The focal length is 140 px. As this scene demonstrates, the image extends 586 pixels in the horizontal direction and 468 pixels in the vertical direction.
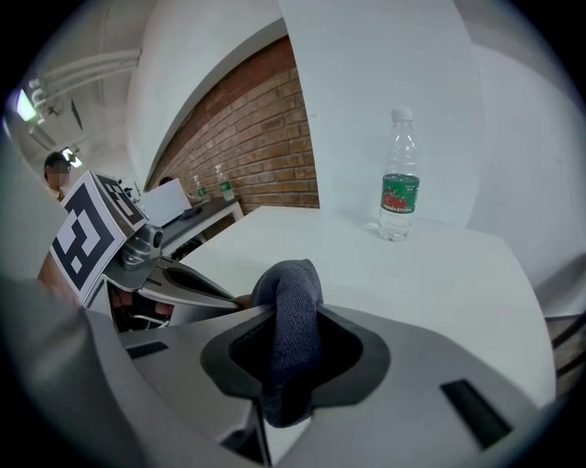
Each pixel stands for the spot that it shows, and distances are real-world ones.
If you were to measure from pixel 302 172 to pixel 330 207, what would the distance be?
0.856ft

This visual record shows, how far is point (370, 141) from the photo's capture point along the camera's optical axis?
0.247 m

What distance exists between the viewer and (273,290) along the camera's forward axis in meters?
0.102

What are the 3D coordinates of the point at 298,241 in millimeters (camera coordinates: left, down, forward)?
(-1, 14, 292)

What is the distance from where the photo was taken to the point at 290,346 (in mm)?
67

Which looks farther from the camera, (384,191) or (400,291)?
(384,191)

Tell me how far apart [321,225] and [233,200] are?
26.79 inches

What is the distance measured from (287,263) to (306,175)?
53.1 cm

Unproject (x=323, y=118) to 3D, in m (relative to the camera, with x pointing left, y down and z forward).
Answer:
(-0.062, -0.275, 0.265)

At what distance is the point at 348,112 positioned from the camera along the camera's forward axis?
0.766 feet

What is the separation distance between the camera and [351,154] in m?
0.285

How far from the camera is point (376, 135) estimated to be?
0.234 meters

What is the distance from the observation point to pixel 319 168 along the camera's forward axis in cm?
34.7

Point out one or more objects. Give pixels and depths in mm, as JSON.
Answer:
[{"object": "dark blue cloth", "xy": [290, 279], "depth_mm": 96}, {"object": "table", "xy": [366, 283], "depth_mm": 178}]

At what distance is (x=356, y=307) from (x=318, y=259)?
105mm

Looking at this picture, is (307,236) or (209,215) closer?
(307,236)

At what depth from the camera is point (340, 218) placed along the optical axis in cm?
34.1

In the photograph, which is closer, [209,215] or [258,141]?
[258,141]
